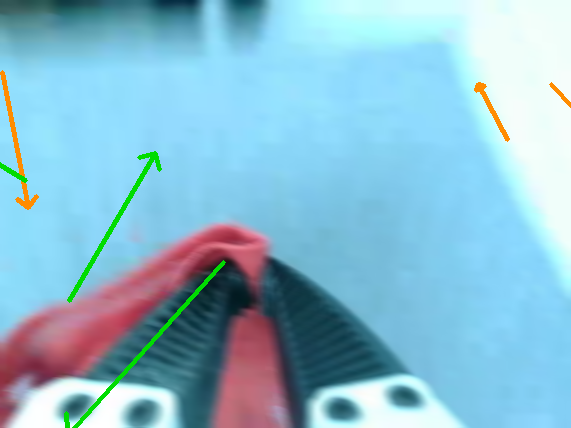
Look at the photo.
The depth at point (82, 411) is 0.07m.
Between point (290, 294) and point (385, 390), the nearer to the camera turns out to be point (385, 390).
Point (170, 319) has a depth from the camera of 0.10m.
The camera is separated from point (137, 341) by 0.09m.
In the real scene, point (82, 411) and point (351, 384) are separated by 0.05m, point to point.
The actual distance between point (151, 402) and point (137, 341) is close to 0.02m.
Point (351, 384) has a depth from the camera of 0.08m.
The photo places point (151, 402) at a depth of 0.07m.
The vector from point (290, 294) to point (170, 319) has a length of 0.03m.
